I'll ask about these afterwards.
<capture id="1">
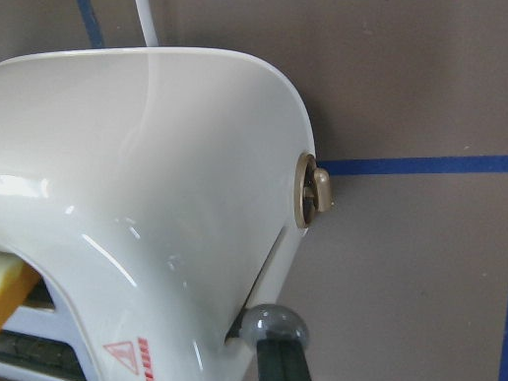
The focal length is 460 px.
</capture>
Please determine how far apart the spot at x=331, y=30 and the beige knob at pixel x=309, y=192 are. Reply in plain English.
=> The beige knob at pixel x=309, y=192 lies at a distance from the spot at x=331, y=30 of about 3.3 in.
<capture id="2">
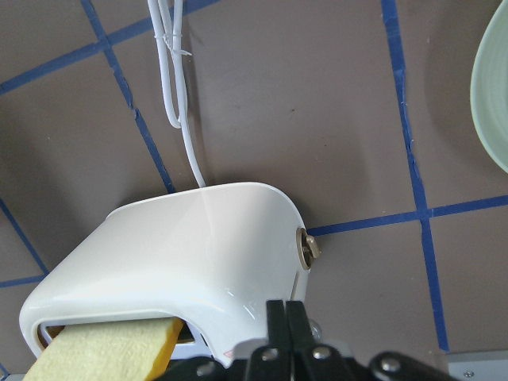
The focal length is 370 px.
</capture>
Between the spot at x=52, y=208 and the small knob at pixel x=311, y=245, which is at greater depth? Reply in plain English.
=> Of the spot at x=52, y=208 and the small knob at pixel x=311, y=245, the one with the larger depth is the spot at x=52, y=208.
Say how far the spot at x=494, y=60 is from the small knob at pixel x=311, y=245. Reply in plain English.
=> The distance from the spot at x=494, y=60 to the small knob at pixel x=311, y=245 is 8.1 in.
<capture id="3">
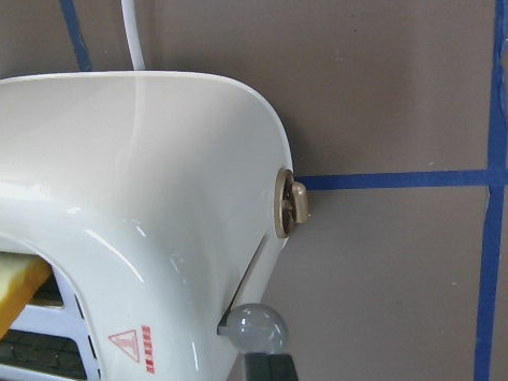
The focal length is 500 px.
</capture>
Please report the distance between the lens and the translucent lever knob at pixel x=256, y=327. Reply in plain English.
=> Relative to the camera, the translucent lever knob at pixel x=256, y=327 sits at a depth of 7.4 in.
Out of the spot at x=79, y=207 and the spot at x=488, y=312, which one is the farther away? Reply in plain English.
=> From the camera's viewpoint, the farther of the spot at x=79, y=207 and the spot at x=488, y=312 is the spot at x=488, y=312.
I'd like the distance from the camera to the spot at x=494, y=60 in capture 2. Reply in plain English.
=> The camera depth at the spot at x=494, y=60 in capture 2 is 10.6 in.
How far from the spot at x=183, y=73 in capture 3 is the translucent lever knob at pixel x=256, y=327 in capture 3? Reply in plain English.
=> The direct distance between the translucent lever knob at pixel x=256, y=327 in capture 3 and the spot at x=183, y=73 in capture 3 works out to 6.4 in.
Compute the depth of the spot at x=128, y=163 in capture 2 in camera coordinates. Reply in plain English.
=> The spot at x=128, y=163 in capture 2 lies at roughly 15.7 in from the camera.
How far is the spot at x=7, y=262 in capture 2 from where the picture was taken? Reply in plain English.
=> The estimated depth of the spot at x=7, y=262 in capture 2 from the camera is 20.5 in.
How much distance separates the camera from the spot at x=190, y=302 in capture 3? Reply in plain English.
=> Looking through the camera, the spot at x=190, y=302 in capture 3 is about 7.2 in away.
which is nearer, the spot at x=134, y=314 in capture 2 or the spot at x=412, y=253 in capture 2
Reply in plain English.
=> Between the spot at x=134, y=314 in capture 2 and the spot at x=412, y=253 in capture 2, the one closer to the camera is the spot at x=134, y=314 in capture 2.
